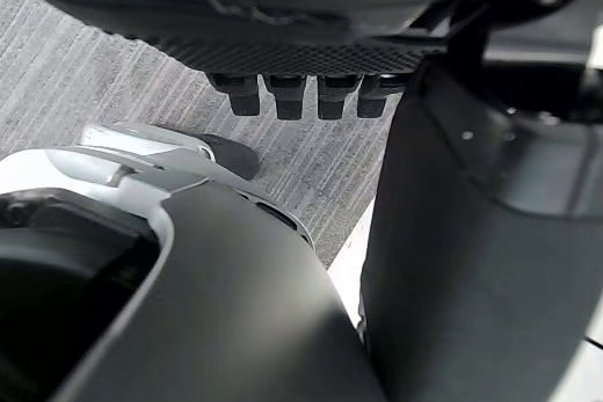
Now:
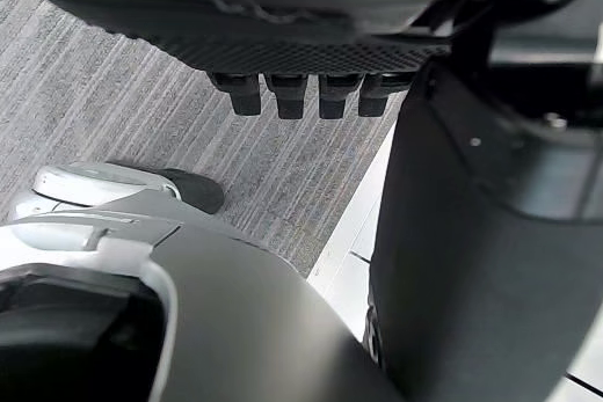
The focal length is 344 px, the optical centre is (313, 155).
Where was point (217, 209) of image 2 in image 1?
[252, 175]
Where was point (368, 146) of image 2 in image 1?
hidden
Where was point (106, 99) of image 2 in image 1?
[150, 65]
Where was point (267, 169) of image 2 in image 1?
[302, 139]
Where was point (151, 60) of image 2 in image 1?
hidden
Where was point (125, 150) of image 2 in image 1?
[168, 114]
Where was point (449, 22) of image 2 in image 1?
on the gripper
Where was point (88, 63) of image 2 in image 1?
hidden
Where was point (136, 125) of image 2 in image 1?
[177, 91]
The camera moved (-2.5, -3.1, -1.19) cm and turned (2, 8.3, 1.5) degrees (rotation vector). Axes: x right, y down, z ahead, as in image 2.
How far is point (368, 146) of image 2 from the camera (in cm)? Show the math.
In image 1: hidden, so can't triangulate
Depth by eye ~ 66.5 cm
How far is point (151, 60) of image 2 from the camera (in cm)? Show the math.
In image 1: hidden, so can't triangulate
Depth by eye ~ 53.1 cm
